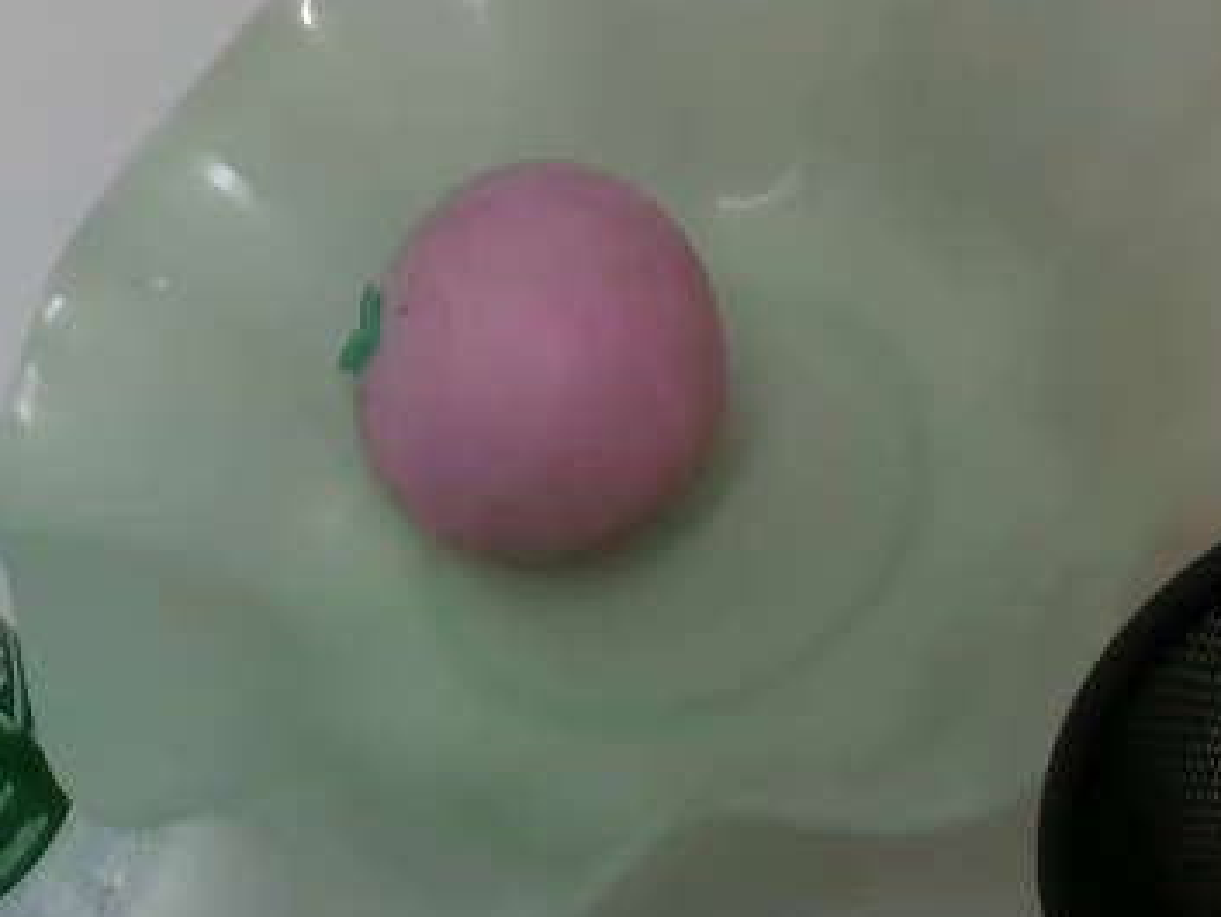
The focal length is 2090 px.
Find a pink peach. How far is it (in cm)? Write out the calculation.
Pixel: (544, 365)
Edge pixels: (495, 555), (602, 175)
Size in pixels = √((602 - 495)² + (555 - 175)²) = 395 px
Real size ≈ 6.5 cm
Distance = focal length × real size / size in pixels = 2090 × 6.5 / 395 = 34.4 cm
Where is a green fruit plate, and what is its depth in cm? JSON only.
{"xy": [1018, 195], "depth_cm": 35.2}
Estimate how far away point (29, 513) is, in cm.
37.0
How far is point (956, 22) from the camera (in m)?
0.353
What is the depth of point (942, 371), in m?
0.361
